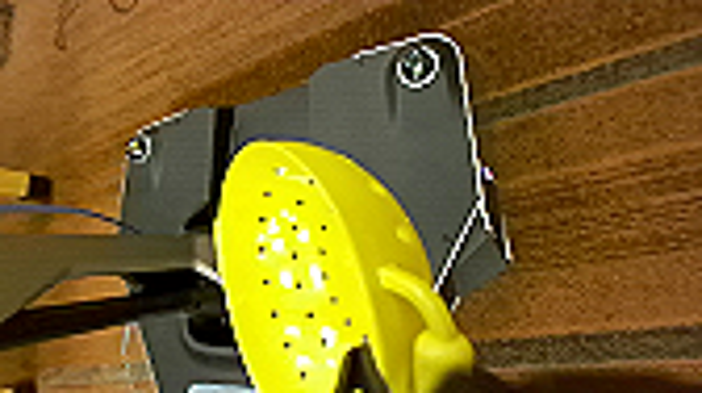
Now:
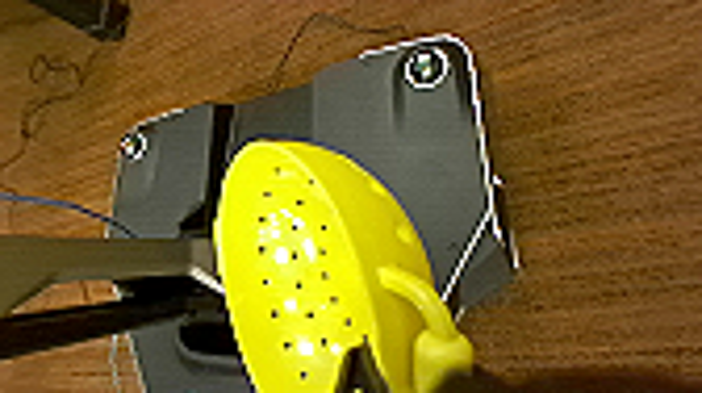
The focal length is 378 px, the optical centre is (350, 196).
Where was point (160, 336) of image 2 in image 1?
[169, 328]
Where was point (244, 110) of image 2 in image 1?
[244, 112]
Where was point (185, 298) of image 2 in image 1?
[190, 291]
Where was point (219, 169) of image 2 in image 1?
[221, 169]
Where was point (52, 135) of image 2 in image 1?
[57, 140]
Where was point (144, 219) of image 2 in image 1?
[150, 219]
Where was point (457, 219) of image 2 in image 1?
[449, 212]
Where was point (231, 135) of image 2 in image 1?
[232, 136]
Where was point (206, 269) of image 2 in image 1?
[212, 265]
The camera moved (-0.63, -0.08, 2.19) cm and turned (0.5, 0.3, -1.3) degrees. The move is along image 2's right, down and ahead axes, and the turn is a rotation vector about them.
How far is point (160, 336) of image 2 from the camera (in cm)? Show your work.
Same point in image 1: (169, 328)
Lens distortion: small
With the camera's turn undone = (169, 328) rotated by (-0.5, -0.3, 1.3) degrees = (163, 328)
Shift in y = 328 - 336 = -8 px, too small to triangulate
Depth ≈ 57.6 cm
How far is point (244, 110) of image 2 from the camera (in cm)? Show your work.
Same point in image 1: (244, 112)
Lens distortion: small
With the camera's turn undone = (244, 112) rotated by (-0.5, -0.3, 1.3) degrees = (244, 113)
Shift in y = 113 - 110 = 3 px, too small to triangulate
Depth ≈ 67.2 cm
